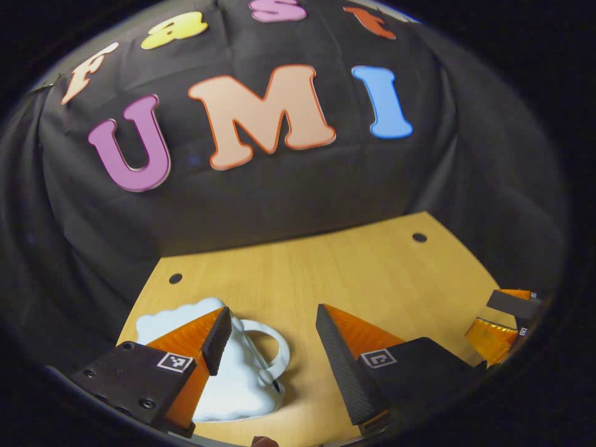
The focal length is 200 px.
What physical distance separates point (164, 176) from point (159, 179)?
2.0cm

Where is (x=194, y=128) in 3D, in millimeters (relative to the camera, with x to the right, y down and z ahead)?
(-255, -279, 403)

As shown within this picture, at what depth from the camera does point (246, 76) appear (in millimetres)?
345

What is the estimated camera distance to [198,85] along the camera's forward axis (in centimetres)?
33.0

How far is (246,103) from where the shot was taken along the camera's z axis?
39.1cm

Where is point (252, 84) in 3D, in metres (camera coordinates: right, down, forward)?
(-0.093, -0.386, 0.364)

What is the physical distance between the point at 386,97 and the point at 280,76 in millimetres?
317

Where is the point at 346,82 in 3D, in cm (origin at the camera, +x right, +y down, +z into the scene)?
(15.1, -43.7, 40.4)

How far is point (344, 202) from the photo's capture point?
633 millimetres

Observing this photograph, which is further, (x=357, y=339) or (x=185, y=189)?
(x=185, y=189)

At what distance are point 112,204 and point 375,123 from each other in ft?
3.11

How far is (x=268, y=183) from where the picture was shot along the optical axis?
1.818 ft

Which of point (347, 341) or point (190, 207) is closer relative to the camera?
point (347, 341)

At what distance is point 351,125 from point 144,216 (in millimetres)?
753

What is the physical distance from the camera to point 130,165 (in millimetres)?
414

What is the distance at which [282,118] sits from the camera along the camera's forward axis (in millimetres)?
435

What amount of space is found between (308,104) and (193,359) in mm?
553

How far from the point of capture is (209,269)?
0.63m

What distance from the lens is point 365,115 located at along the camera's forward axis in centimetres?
46.7

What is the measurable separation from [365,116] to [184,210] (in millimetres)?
648
